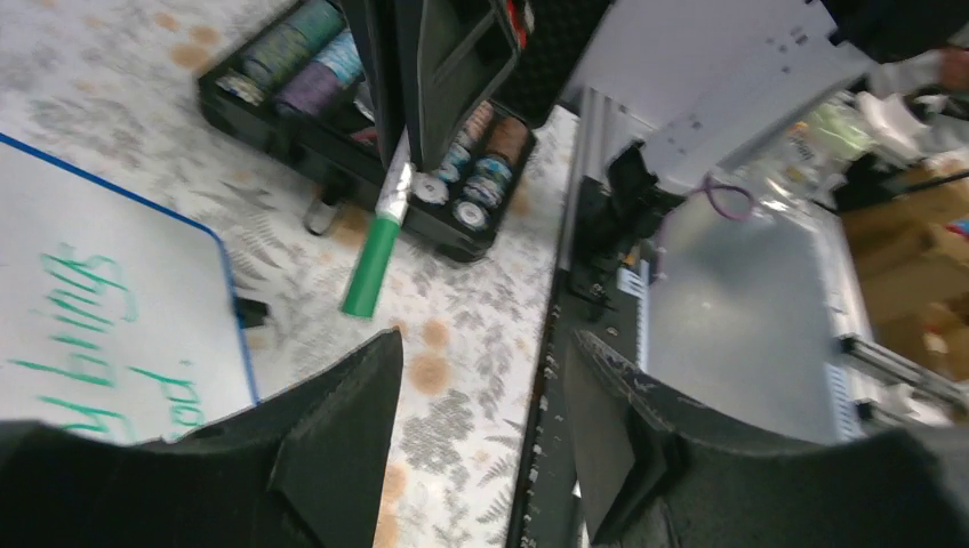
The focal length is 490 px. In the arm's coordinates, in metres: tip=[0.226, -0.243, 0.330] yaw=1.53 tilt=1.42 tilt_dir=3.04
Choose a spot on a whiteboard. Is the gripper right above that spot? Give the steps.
Whiteboard: pixel (126, 368)
Spot straight below the gripper: (338, 485)
Error right in the picture ≈ -0.145 m
Error up in the picture ≈ 0.040 m
Picture right, in the arm's axes = (cos(yaw), sin(yaw)) = (cos(1.53), sin(1.53)) = (0.041, 0.999)
Picture up, in the arm's axes = (-sin(yaw), cos(yaw)) = (-0.999, 0.041)
Move = error right · picture right + error up · picture up = -0.145 · (0.041, 0.999) + 0.040 · (-0.999, 0.041) = (-0.046, -0.143) m
New position = tip + move = (0.226, -0.243) + (-0.046, -0.143) = (0.180, -0.386) m
Length of the move = √((-0.046)² + (-0.143)²) = 0.150 m
Lined up (within 0.02 m)? 0.150 ≥ 0.02, so no
